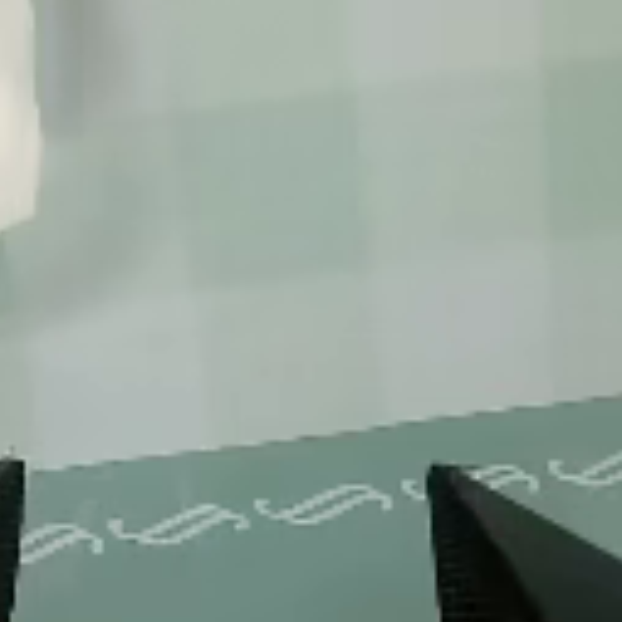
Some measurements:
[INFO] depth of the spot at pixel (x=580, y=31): 24cm
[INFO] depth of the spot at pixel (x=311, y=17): 24cm
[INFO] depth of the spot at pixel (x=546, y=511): 28cm
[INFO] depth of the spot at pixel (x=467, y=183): 25cm
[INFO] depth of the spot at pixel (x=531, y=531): 10cm
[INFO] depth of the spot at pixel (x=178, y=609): 28cm
